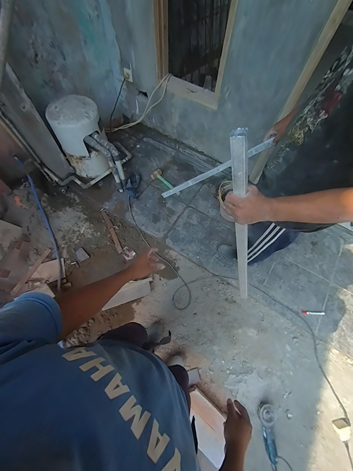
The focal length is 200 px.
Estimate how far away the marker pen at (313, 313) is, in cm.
132.2
